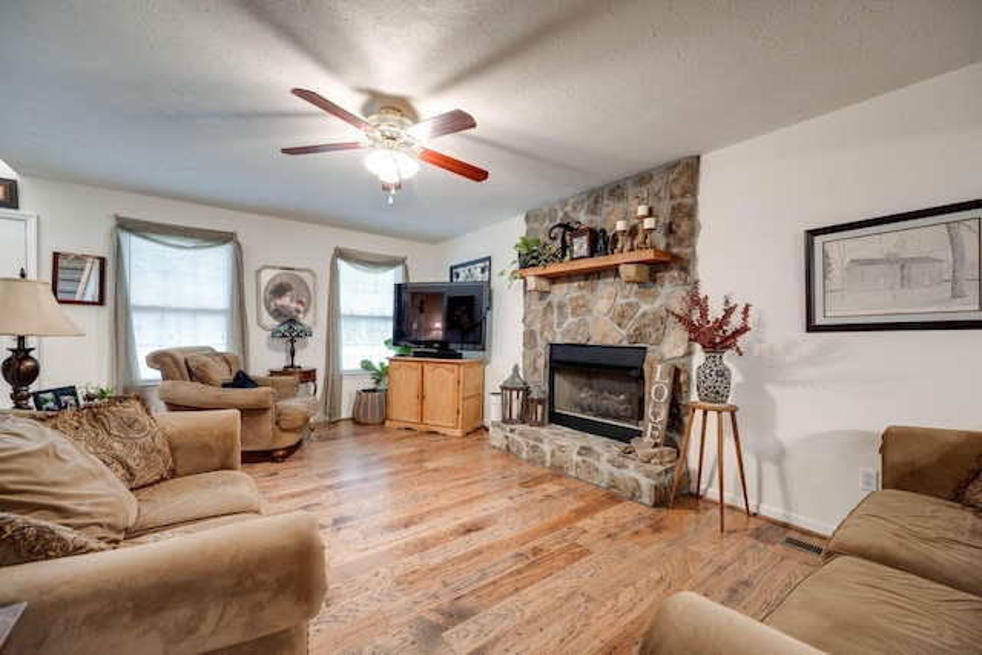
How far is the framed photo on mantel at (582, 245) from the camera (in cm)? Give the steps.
Edge pixels: (582, 227), (582, 258)
True size ~ 26.5 cm
Size in the image = 258 - 227 = 31 px
Focal length ~ 390 px
Distance from the camera = focal length * true size / size in the image = 390 * 26.5 / 31 = 333.4 cm
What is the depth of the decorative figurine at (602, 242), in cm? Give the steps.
Edge pixels: (603, 227), (601, 256)
True size ~ 23.3 cm
Size in the image = sqrt((603 - 601)**2 + (256 - 227)**2) = 29 px
Distance from the camera = focal length * true size / size in the image = 390 * 23.3 / 29 = 313.3 cm
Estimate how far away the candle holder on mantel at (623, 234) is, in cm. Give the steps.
Edge pixels: (622, 219), (622, 253)
True size ~ 26.0 cm
Size in the image = 253 - 219 = 34 px
Distance from the camera = focal length * true size / size in the image = 390 * 26.0 / 34 = 298.2 cm
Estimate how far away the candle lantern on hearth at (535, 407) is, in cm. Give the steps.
Edge pixels: (537, 384), (536, 426)
True size ~ 39.0 cm
Size in the image = sqrt((537 - 536)**2 + (426 - 384)**2) = 42 px
Distance from the camera = focal length * true size / size in the image = 390 * 39.0 / 42 = 362.1 cm
